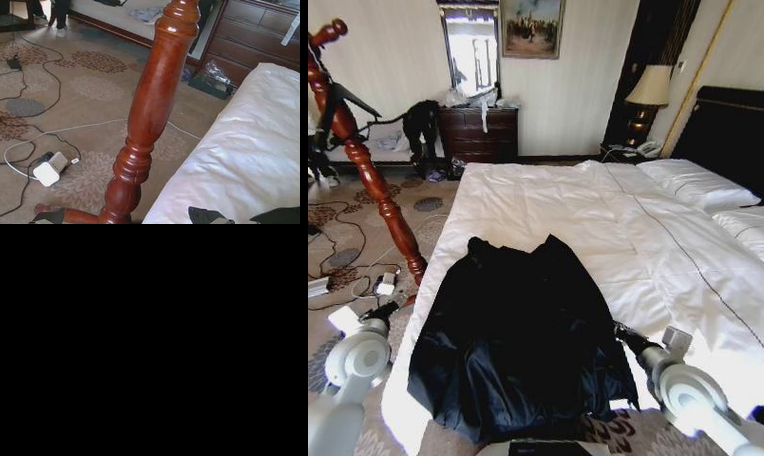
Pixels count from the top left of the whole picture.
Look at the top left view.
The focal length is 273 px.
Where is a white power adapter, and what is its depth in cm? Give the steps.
Pixel: (51, 169)
Edges: (46, 161), (58, 179)
Size in the image = sqrt((58 - 46)^2 + (179 - 161)^2) = 22 px
Physical size: about 9.6 cm
Distance = focal length * physical size / size in the image = 273 * 9.6 / 22 = 119.1 cm
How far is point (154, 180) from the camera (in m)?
1.470
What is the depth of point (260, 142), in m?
0.654
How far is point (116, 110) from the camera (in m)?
2.008
